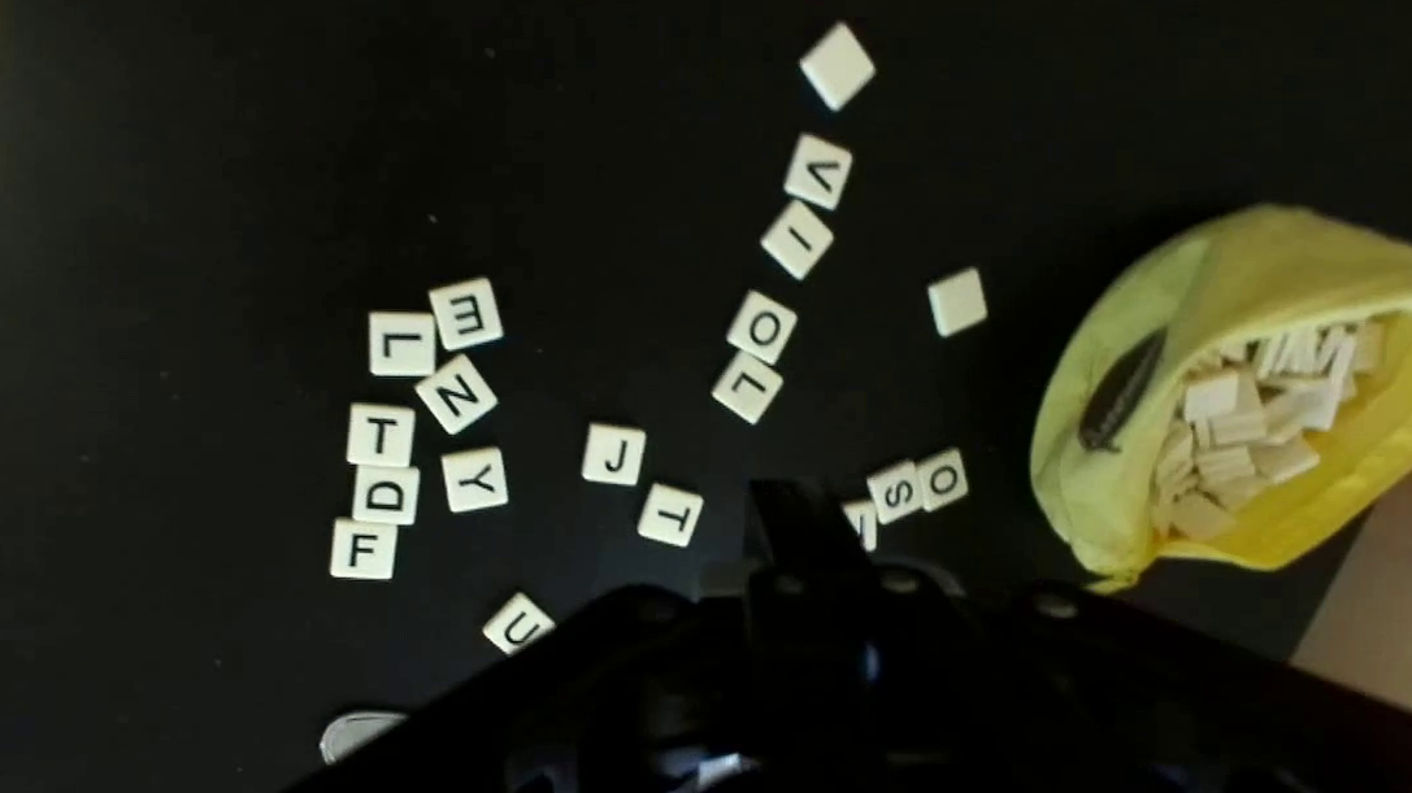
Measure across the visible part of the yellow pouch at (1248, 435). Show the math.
Real span ~ 13.3 cm
Opposite edges: (1219, 219), (1266, 569)
Apparent span = sqrt((1266 - 1219)**2 + (569 - 219)**2) = 353 px
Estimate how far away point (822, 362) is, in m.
0.34
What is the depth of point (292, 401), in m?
0.29
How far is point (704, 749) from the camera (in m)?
0.12
